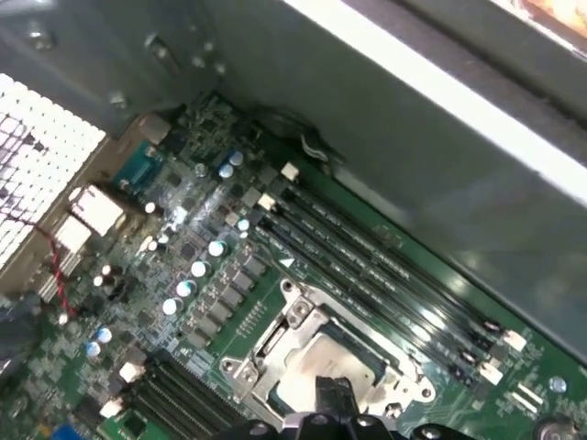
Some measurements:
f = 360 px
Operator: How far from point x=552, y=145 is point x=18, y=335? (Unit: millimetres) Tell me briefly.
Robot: roughly 253 mm
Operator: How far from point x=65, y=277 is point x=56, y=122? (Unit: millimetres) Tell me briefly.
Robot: roughly 92 mm
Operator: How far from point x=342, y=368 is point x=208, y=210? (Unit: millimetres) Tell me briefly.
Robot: roughly 114 mm
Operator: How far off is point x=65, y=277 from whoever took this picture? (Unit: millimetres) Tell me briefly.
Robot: Roughly 198 mm from the viewpoint.
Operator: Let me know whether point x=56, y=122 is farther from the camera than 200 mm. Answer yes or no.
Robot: no
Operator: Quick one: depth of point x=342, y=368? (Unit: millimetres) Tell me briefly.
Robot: Maybe 191 mm.
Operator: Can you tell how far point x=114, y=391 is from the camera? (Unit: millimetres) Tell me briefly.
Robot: 187 mm from the camera.
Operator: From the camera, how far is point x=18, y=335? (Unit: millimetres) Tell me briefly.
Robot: Around 200 mm.
